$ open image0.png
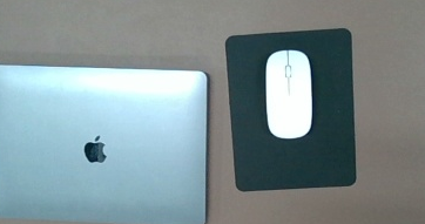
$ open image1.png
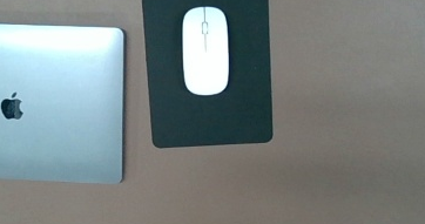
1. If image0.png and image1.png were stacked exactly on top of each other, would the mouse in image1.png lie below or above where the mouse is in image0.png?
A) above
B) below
A
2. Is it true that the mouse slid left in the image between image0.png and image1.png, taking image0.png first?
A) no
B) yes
B
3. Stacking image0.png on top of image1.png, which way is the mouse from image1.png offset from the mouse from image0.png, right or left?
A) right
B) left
B
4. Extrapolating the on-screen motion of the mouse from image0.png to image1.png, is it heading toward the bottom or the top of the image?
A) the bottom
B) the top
B
